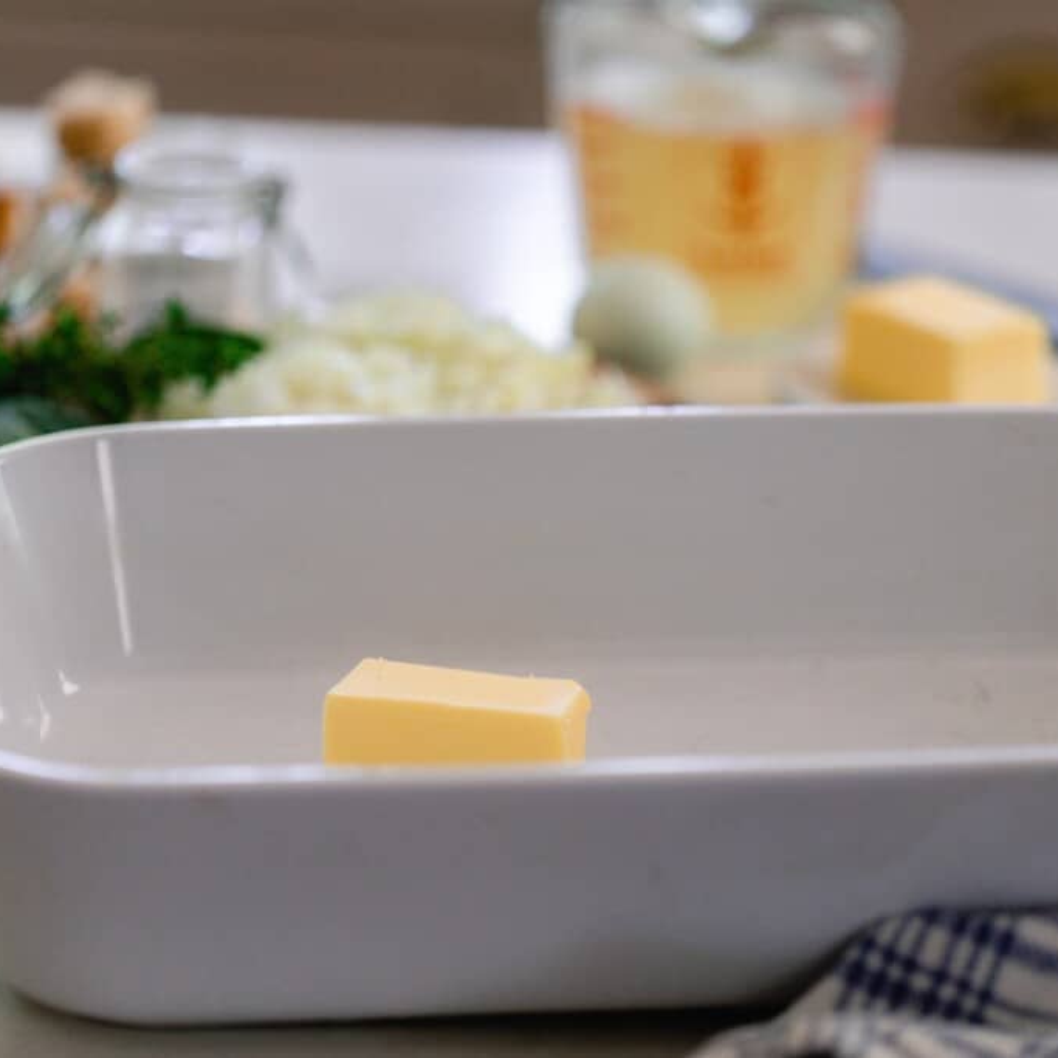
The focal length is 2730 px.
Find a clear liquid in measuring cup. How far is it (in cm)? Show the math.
Position in the image: (728, 180)
Edge pixels: (563, 101), (855, 247)
Size in pixels = √((855 - 563)² + (247 - 101)²) = 326 px
Physical size ≈ 10.8 cm
Distance = focal length × physical size / size in pixels = 2730 × 10.8 / 326 = 90.4 cm
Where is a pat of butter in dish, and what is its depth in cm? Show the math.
Position in the image: (451, 719)
Edge pixels: (324, 716), (587, 719)
Size in pixels = √((587 - 324)² + (719 - 716)²) = 263 px
Physical size ≈ 5.7 cm
Distance = focal length × physical size / size in pixels = 2730 × 5.7 / 263 = 59.2 cm
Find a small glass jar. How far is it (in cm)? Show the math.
Position in the image: (197, 242)
Edge pixels: (99, 220), (305, 265)
Size in pixels = √((305 - 99)² + (265 - 220)²) = 211 px
Physical size ≈ 6.5 cm
Distance = focal length × physical size / size in pixels = 2730 × 6.5 / 211 = 84.1 cm
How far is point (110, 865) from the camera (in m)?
0.55
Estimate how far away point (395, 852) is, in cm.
54.9
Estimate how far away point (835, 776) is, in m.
0.55
